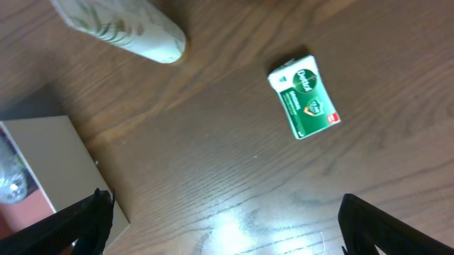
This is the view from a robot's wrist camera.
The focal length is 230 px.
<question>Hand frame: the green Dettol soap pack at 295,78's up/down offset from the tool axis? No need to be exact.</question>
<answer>11 mm up</answer>
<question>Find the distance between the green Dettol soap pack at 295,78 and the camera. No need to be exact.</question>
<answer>266 mm</answer>
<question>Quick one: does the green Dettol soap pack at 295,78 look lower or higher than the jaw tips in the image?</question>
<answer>higher</answer>
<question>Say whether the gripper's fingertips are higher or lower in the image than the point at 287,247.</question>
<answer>higher</answer>
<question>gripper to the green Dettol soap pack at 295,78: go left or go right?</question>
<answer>right</answer>
